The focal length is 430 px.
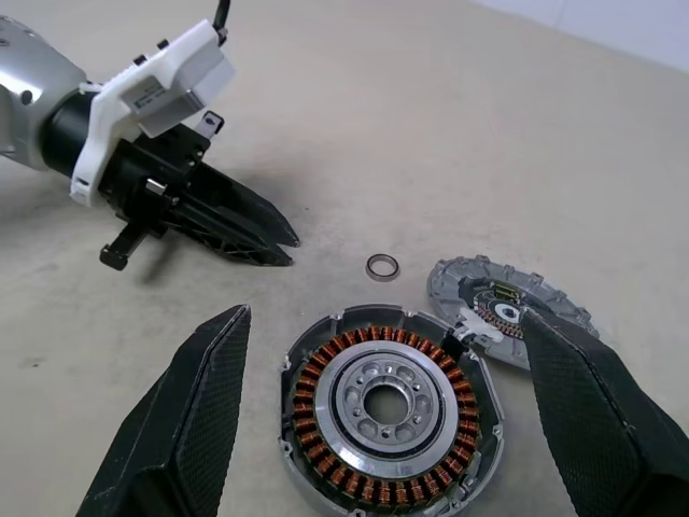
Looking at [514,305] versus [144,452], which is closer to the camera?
[144,452]

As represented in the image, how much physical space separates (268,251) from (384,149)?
6.41 inches

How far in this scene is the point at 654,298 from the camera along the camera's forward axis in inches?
9.98

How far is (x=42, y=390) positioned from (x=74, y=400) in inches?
0.66

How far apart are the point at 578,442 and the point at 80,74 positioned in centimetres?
25.4

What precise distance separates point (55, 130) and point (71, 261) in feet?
0.257

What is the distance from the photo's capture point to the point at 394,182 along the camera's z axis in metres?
0.321

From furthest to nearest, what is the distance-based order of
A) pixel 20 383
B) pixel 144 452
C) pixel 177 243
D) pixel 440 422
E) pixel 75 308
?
pixel 177 243, pixel 75 308, pixel 20 383, pixel 440 422, pixel 144 452

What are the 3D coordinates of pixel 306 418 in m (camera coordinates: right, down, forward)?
(-0.013, 0.064, 0.168)

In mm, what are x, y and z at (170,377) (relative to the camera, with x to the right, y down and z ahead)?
(-29, 21, 72)

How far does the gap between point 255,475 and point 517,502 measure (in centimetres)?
10.6

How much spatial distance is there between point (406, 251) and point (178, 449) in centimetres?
21.9

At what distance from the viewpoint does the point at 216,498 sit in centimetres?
7.4

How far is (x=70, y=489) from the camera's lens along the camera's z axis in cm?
16.5

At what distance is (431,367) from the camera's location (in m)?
0.184

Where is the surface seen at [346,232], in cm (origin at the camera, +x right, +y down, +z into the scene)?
(0.4, -1.6, 27.7)

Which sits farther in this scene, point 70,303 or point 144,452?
point 70,303

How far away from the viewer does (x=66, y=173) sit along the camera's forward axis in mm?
218

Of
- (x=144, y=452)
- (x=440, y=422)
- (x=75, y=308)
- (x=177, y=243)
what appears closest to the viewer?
(x=144, y=452)

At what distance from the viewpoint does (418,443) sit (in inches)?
6.27

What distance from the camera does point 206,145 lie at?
231 millimetres

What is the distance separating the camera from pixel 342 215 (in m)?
0.289

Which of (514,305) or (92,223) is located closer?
(514,305)
